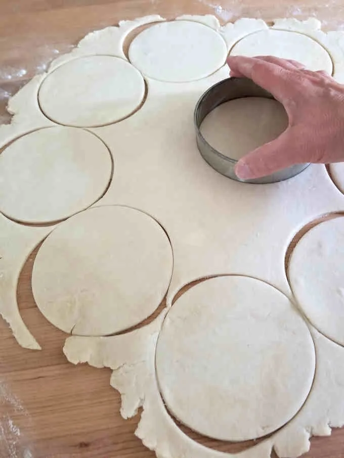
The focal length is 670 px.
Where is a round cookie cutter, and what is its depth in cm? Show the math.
Location: (220, 98)
Edge pixels: (214, 84), (259, 183)
Apparent span = √((259 − 214)² + (183 − 84)²) = 109 px
Actual span ≈ 8.7 cm
Depth = focal length × actual span ÷ apparent span = 670 × 8.7 ÷ 109 = 53.5 cm
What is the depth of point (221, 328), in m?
0.460
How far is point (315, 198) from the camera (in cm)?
51.1
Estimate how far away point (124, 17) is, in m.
0.644
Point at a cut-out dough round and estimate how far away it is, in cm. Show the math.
Location: (233, 358)
Edge pixels: (220, 278), (249, 439)
Apparent span = √((249 − 220)² + (439 − 278)²) = 164 px
Actual span ≈ 10.9 cm
Depth = focal length × actual span ÷ apparent span = 670 × 10.9 ÷ 164 = 44.5 cm
